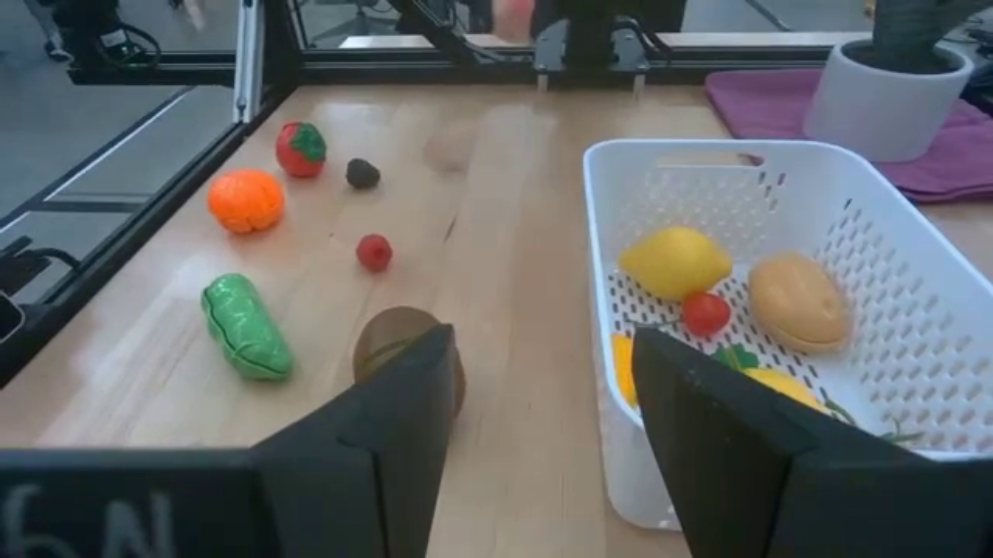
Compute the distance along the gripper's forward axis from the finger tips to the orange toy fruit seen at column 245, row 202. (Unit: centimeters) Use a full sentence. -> Along the tool axis, the orange toy fruit seen at column 245, row 202 sits beyond the tool tip by 26.6 centimeters.
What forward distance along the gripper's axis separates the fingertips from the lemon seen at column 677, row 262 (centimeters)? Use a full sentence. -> Along where the gripper points, the separation between its tips and the lemon seen at column 677, row 262 is 17.8 centimeters.
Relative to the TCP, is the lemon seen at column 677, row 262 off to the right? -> Yes
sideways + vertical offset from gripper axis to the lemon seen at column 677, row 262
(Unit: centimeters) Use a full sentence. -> The sideways and vertical offset from the gripper's axis to the lemon seen at column 677, row 262 is 9.4 centimeters to the right and 3.9 centimeters down.
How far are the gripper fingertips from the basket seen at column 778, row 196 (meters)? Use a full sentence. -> The straight-line distance between the gripper tips and the basket seen at column 778, row 196 is 0.255 meters.
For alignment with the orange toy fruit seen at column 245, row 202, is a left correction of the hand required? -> Yes
